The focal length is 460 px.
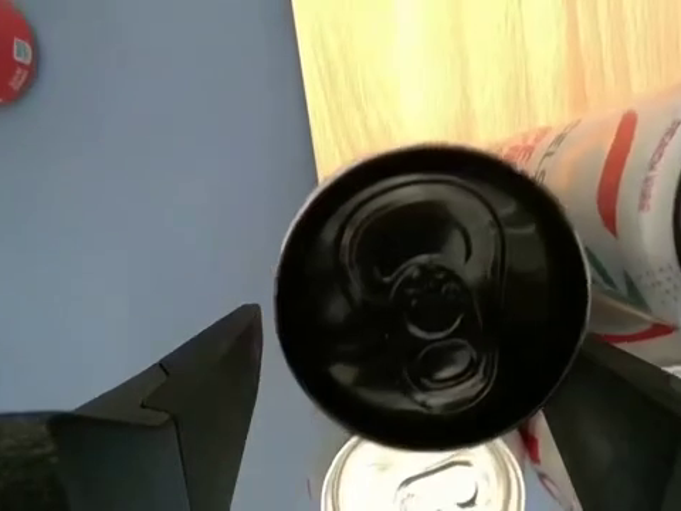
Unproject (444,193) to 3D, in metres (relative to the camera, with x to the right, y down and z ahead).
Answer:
(0.019, -0.011, 0.085)

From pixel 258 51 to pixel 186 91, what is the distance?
0.05m

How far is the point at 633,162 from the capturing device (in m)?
0.09

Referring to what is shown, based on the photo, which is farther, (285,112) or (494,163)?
(285,112)

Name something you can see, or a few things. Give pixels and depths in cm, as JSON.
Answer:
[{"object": "table", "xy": [390, 78], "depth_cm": 22.5}]

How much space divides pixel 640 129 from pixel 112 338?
11.62 inches

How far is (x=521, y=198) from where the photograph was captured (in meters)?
0.08

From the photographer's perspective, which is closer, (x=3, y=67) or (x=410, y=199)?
(x=410, y=199)

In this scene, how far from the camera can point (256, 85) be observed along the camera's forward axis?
0.27 m

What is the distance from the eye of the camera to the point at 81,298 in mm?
288

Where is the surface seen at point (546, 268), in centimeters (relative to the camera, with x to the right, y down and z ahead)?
(3.8, 0.2, 8.4)

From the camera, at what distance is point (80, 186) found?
27.9 cm

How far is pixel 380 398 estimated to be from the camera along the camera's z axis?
89mm

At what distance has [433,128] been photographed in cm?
22.7

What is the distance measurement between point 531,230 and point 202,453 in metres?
0.07

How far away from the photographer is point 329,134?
229 mm

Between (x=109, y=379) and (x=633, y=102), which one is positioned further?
(x=109, y=379)
